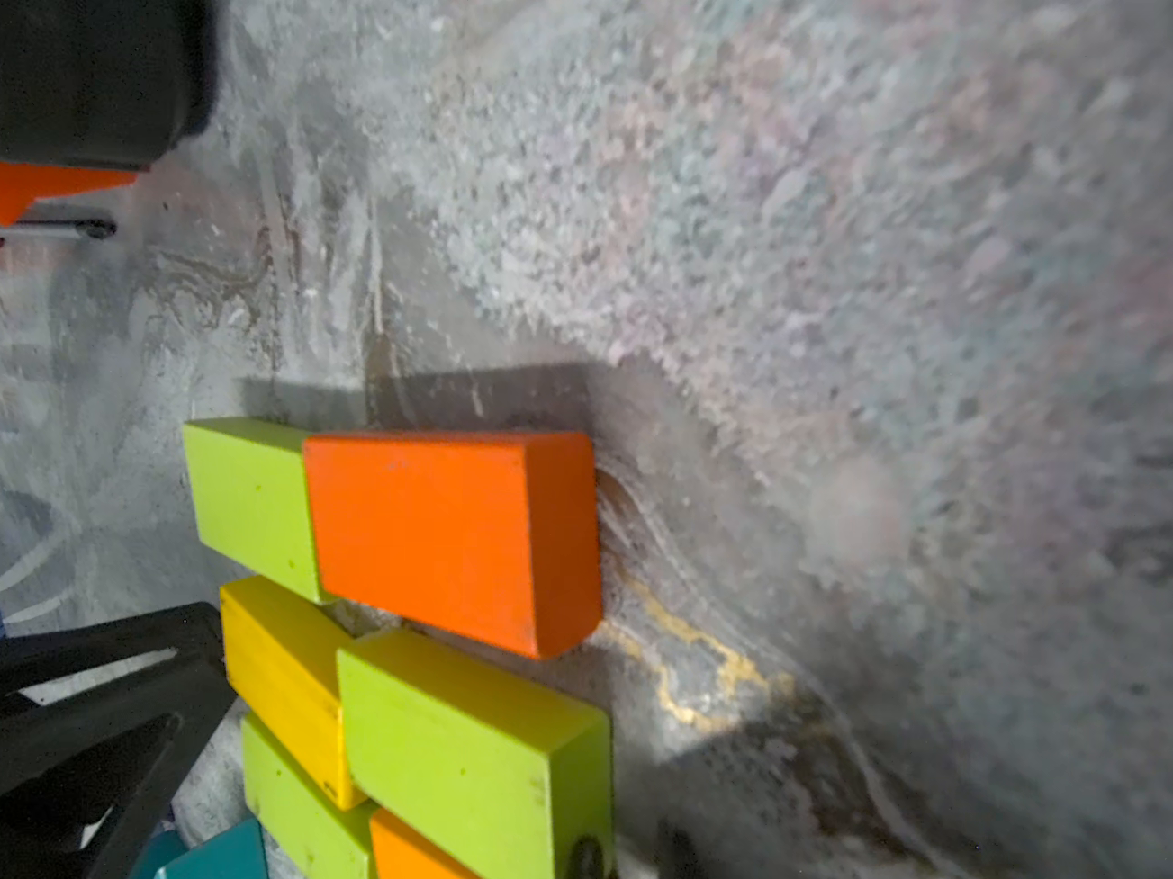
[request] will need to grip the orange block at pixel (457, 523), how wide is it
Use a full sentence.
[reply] For the orange block at pixel (457, 523), the width is 2.7 cm.
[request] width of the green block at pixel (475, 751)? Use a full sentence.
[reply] The breadth of the green block at pixel (475, 751) is about 3.3 cm.
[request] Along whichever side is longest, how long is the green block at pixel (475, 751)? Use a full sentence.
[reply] In the real world, the longest dimension of the green block at pixel (475, 751) is about 6.0 cm.
